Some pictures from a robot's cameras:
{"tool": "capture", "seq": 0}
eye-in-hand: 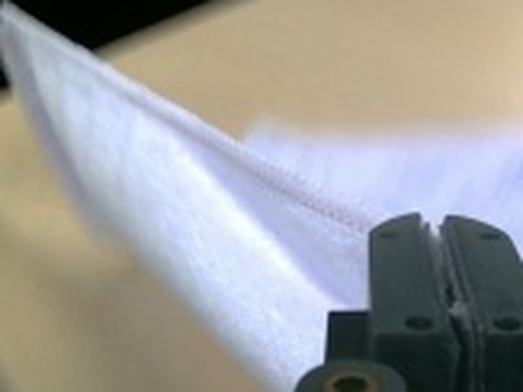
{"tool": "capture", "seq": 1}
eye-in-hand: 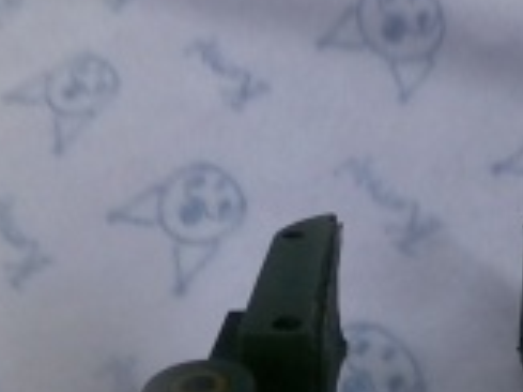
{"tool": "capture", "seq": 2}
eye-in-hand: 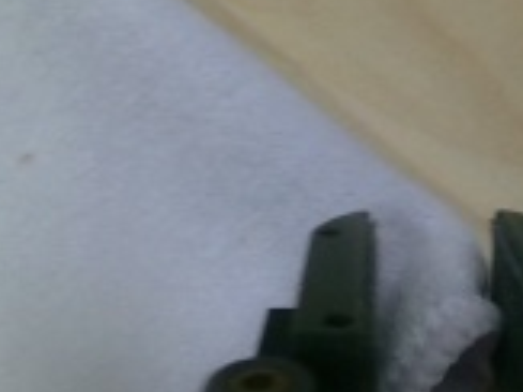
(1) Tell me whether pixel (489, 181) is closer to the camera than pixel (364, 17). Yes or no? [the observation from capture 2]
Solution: yes
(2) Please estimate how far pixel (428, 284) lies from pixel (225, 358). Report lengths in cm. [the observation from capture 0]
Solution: 28.8cm
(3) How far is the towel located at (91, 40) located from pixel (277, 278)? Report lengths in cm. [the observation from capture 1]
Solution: 14.4cm
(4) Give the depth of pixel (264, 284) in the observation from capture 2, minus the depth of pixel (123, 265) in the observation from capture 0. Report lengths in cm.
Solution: -34.5cm
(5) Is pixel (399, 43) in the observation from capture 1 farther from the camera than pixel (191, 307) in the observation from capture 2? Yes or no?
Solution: yes
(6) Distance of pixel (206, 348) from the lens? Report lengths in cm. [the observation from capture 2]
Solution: 10.4cm
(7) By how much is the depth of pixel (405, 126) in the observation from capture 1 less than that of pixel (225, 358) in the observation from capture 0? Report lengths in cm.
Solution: 20.7cm
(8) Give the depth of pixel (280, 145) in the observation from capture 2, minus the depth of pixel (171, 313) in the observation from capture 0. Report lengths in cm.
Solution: -28.4cm
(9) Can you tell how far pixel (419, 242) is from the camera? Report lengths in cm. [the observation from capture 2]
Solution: 9.8cm
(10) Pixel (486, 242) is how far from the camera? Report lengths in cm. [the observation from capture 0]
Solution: 9.6cm
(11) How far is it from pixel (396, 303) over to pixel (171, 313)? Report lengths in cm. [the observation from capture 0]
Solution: 33.1cm
